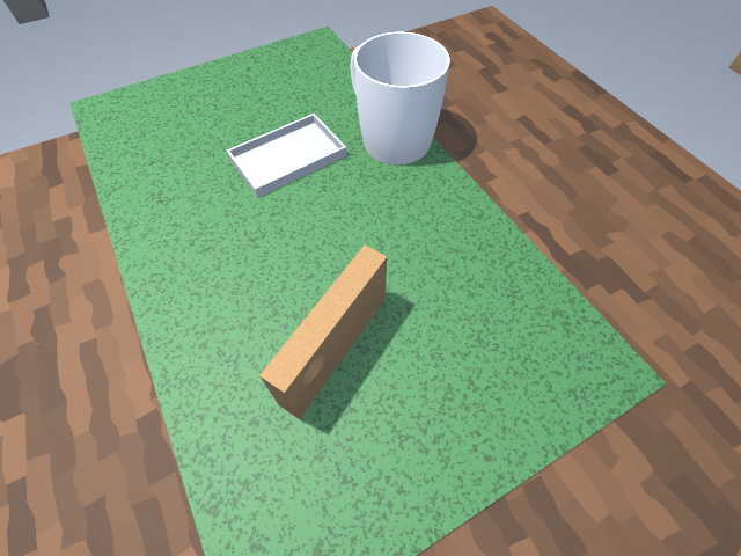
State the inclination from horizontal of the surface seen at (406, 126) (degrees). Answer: 87
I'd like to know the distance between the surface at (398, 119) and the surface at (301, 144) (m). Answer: 0.123
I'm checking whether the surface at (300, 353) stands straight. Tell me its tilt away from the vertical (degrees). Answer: 90
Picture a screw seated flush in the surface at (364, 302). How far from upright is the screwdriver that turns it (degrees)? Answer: 90
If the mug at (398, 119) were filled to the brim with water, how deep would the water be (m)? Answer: 0.090
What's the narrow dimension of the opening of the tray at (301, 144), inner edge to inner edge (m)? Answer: 0.062
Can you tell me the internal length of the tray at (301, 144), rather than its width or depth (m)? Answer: 0.101
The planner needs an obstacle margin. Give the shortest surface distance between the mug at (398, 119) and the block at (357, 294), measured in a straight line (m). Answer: 0.148
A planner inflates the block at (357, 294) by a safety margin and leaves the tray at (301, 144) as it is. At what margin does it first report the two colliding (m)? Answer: 0.148
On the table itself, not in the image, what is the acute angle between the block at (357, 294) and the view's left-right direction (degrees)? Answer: 57
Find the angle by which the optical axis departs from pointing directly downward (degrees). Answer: 32
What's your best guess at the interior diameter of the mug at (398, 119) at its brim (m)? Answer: 0.083
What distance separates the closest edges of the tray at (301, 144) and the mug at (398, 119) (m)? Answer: 0.020
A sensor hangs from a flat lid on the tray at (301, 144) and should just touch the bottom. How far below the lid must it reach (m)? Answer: 0.010
